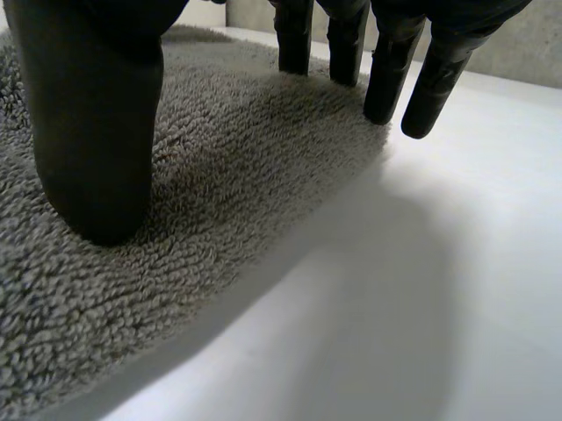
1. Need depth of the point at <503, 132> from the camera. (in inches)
12.2
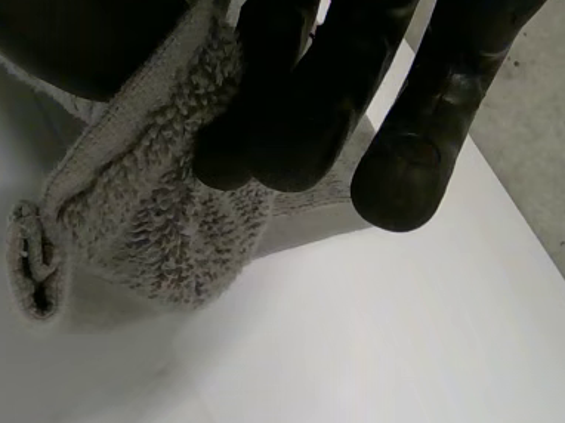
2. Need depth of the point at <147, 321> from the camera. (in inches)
8.1
